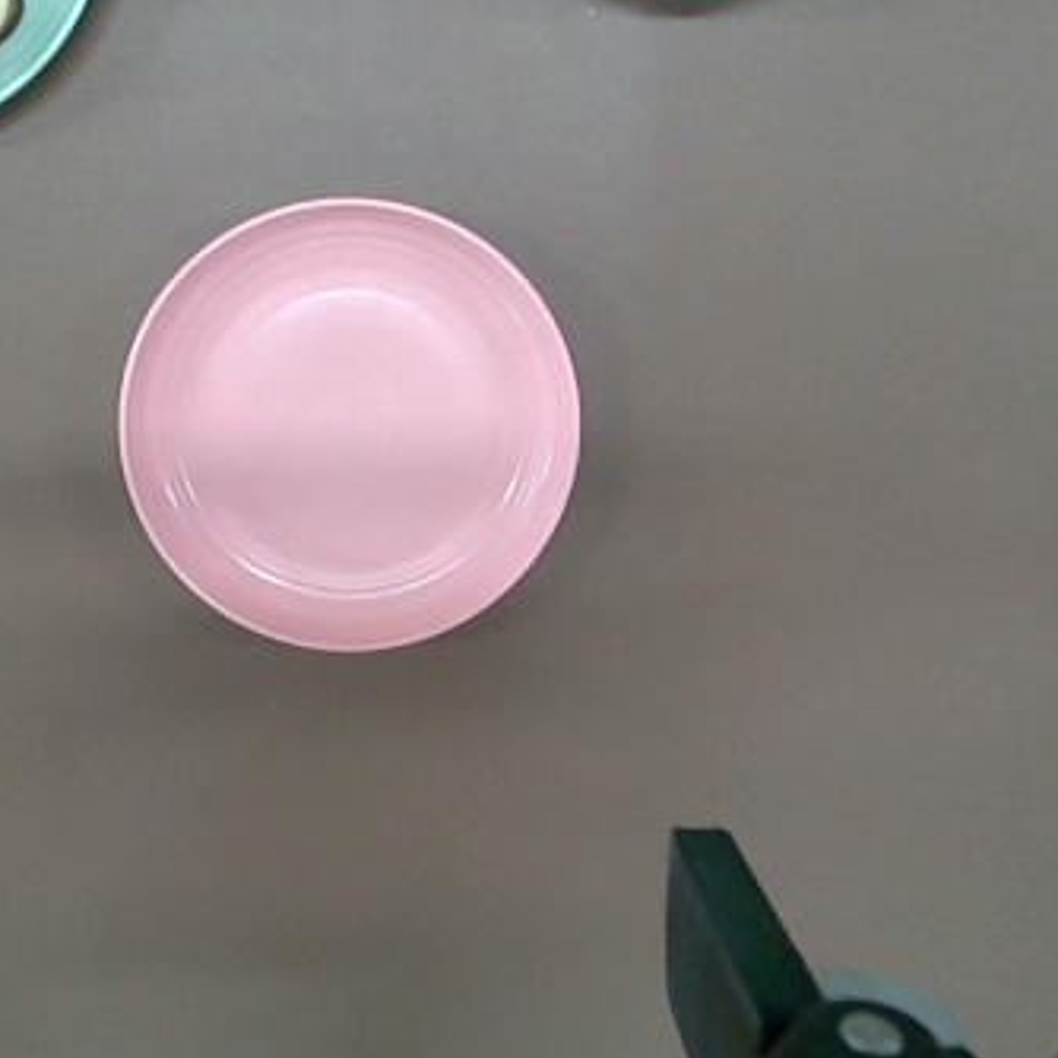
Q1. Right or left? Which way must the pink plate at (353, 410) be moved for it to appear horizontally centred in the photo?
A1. right

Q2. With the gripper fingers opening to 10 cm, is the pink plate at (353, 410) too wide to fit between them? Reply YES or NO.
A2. YES

